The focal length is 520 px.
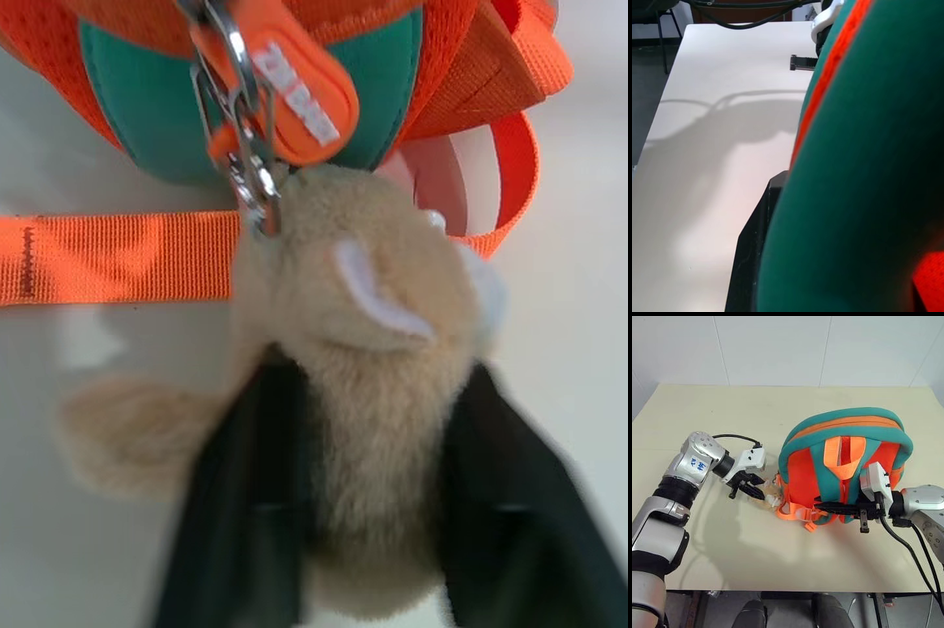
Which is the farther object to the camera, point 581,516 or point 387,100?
point 387,100

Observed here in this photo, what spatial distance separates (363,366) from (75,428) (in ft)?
0.174

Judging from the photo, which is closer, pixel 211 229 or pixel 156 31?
pixel 156 31

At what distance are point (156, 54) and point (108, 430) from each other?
61mm

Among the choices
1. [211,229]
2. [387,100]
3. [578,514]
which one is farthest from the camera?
[211,229]

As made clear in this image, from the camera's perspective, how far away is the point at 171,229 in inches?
5.12

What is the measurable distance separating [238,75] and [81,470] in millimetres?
67

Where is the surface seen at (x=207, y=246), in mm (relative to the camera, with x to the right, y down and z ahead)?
(-27, -17, 130)

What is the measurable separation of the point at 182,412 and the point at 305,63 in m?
0.057

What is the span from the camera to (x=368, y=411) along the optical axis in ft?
0.215

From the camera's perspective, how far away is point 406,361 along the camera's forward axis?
0.066 m

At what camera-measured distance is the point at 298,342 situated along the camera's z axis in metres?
0.072

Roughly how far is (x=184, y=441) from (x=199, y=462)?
19 millimetres

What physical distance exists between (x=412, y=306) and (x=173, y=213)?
89 mm

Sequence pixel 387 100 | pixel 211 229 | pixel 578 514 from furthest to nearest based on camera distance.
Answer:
pixel 211 229, pixel 387 100, pixel 578 514

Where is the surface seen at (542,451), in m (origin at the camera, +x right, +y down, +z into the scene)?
(0.028, 0.017, 0.063)

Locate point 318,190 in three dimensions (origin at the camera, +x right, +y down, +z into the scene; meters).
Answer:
(0.001, -0.018, 0.075)

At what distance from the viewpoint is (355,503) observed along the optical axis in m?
0.067

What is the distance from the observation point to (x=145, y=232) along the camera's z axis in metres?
0.130

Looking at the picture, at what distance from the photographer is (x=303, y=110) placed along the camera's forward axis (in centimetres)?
6.7

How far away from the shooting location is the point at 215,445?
0.216 feet

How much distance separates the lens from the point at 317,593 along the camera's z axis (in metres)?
0.075
